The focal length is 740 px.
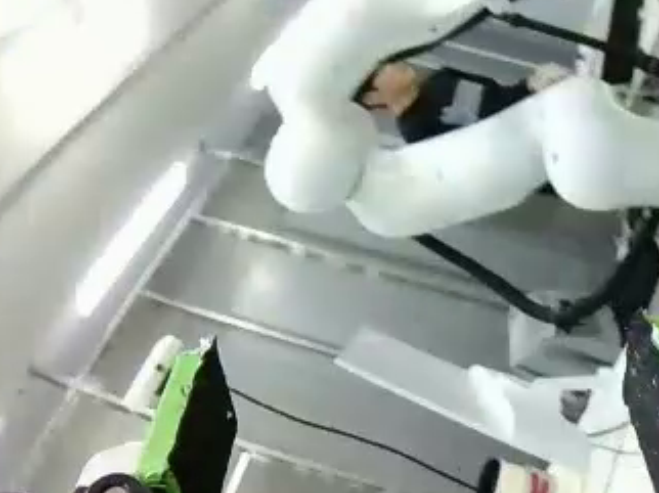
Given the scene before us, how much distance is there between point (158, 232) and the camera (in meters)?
3.457

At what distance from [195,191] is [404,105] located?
1.581 metres

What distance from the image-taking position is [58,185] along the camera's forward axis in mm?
2716

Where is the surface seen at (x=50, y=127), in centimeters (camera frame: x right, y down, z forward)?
(-101.9, -40.9, 254.5)

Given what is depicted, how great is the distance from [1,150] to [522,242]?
2.607 meters

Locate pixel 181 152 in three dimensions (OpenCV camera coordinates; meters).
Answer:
(-0.739, -0.455, 3.614)

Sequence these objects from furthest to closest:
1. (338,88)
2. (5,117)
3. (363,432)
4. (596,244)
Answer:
(596,244) > (363,432) > (5,117) > (338,88)

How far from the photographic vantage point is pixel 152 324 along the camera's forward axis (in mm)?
3138

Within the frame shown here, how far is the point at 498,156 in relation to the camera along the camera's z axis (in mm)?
799

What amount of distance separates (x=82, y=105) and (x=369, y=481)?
1825 mm

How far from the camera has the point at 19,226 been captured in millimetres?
2549

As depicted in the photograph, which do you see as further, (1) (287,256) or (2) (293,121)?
(1) (287,256)

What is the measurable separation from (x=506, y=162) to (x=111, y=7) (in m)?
2.293

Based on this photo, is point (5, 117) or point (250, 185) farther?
point (250, 185)

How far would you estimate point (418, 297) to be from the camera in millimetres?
3504

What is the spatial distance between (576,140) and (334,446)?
2.376m

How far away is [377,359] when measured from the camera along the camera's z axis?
1113mm

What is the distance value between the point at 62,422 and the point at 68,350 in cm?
32.5

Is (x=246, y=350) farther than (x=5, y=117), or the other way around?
(x=246, y=350)

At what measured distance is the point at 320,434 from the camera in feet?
9.677

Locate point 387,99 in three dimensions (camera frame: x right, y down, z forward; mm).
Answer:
(193, -494, 2460)

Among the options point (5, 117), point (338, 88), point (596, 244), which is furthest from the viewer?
point (596, 244)

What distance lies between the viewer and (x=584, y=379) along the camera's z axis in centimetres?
119.5
